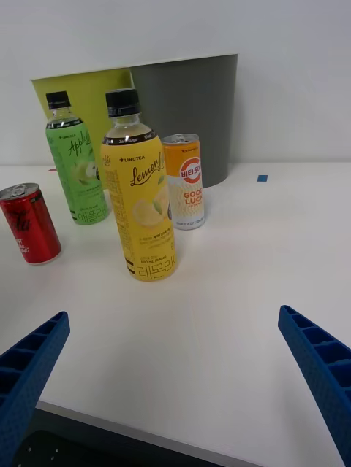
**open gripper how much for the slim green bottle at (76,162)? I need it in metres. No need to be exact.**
0.06 meters

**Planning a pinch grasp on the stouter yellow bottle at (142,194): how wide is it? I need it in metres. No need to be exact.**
0.06 meters

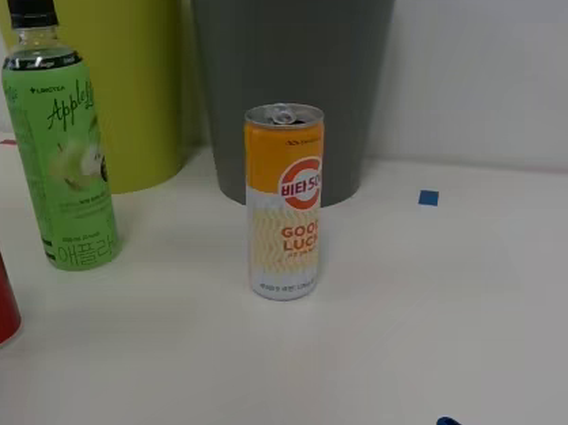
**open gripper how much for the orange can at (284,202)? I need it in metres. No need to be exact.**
0.05 meters

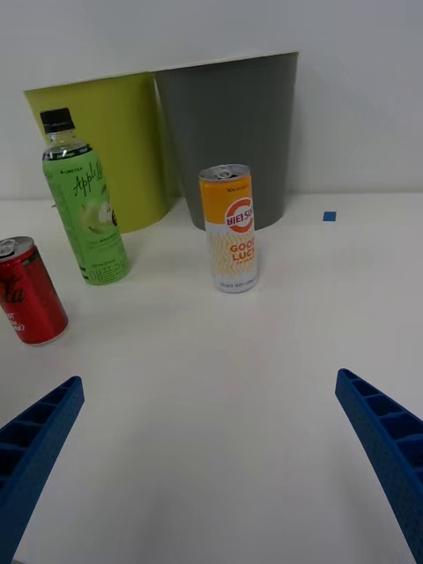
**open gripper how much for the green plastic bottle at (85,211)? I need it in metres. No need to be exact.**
0.06 meters

